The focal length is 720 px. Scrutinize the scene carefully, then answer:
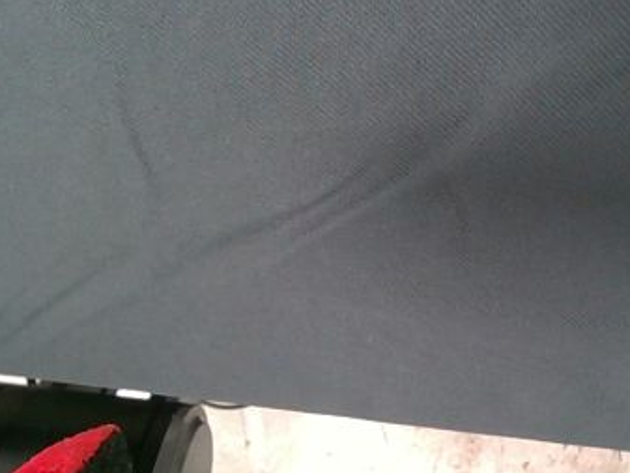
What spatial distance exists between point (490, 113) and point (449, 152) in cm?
1.4

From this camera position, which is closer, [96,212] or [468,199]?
[468,199]

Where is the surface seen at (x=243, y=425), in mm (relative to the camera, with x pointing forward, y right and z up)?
(1755, -168, -456)

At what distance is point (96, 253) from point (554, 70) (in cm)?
12.8

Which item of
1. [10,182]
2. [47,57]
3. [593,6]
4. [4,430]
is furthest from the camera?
[4,430]

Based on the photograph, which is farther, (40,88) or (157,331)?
(157,331)

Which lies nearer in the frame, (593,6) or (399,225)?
(593,6)

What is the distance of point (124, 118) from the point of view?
17.7 cm

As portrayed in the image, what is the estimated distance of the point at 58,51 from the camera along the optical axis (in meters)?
0.170

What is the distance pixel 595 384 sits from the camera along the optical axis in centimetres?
20.4

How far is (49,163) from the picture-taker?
18.8 centimetres

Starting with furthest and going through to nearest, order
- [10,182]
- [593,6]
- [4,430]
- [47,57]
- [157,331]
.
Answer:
[4,430], [157,331], [10,182], [47,57], [593,6]

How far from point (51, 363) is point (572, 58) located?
0.177 metres

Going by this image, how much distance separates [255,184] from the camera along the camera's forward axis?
18.2 centimetres

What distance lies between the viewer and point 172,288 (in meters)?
0.207

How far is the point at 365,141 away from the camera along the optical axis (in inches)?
6.70

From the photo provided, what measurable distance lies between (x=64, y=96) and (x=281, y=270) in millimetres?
67

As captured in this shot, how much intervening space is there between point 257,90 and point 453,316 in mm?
81

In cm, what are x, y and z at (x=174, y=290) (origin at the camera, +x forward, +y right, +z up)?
(20.7, -3.8, -1.5)

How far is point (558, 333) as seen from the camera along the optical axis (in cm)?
19.5

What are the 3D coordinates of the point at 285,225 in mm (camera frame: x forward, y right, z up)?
(188, -7, 3)

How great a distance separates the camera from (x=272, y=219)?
7.38 inches

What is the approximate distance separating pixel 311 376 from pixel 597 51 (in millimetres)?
125
